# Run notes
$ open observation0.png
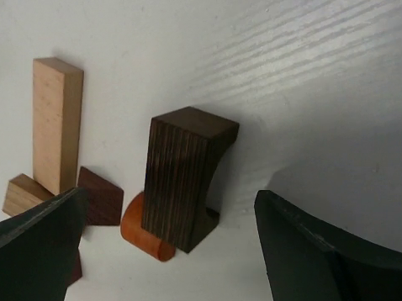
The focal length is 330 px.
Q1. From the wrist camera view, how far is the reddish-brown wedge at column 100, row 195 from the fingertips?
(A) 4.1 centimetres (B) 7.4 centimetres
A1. (B) 7.4 centimetres

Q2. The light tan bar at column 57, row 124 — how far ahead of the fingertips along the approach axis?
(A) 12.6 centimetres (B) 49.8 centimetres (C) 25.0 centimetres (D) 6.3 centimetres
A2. (D) 6.3 centimetres

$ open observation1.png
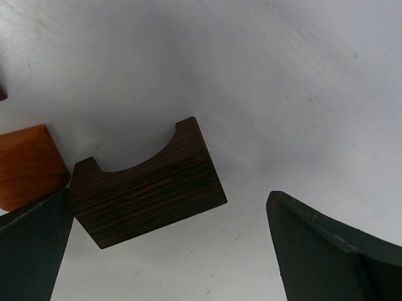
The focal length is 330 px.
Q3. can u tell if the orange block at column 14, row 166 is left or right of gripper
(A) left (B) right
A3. (A) left

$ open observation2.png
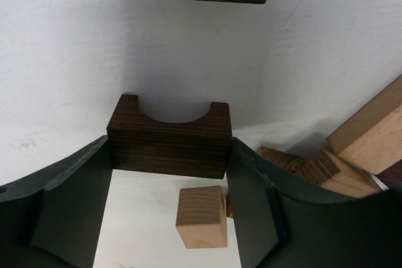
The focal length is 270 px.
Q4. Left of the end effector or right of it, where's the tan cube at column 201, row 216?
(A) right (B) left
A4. (A) right

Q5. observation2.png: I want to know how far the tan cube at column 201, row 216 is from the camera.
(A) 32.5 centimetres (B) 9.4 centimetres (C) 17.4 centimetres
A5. (C) 17.4 centimetres

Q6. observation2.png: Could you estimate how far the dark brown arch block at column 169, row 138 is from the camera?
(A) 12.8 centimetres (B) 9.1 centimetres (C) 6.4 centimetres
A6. (A) 12.8 centimetres

